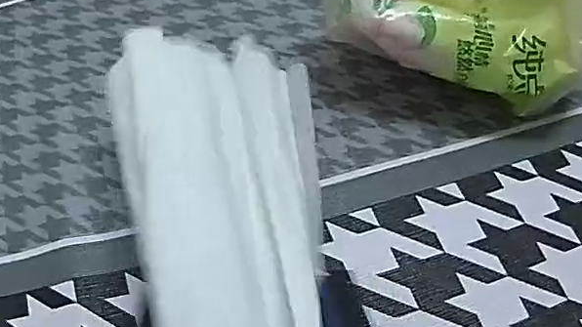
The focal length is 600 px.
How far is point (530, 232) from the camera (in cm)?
14.0
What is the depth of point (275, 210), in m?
0.124
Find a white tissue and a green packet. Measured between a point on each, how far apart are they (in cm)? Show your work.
White tissue: at (207, 135), depth ≈ 13.0 cm
Green packet: at (484, 24), depth ≈ 14.6 cm
Offset in the image plane ≈ 7.6 cm
Depth offset = 14.6 − 13.0 = 1.6 cm
Distance = √(offset in the image plane² + depth offset²) = √(7.6² + 1.6²) = 7.8 cm
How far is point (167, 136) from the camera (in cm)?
12.9
